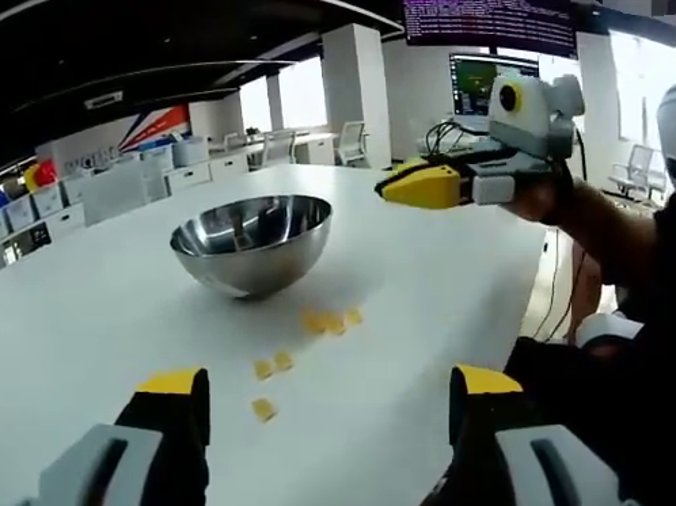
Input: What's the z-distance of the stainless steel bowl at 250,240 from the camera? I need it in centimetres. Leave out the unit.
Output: 38.0
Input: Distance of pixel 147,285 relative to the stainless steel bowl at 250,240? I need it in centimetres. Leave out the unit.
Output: 19.9
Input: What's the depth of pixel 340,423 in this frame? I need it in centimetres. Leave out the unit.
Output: 18.3
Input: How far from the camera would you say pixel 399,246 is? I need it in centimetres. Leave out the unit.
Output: 43.8
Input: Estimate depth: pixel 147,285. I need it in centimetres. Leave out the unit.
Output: 38.6
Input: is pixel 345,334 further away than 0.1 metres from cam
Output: Yes.
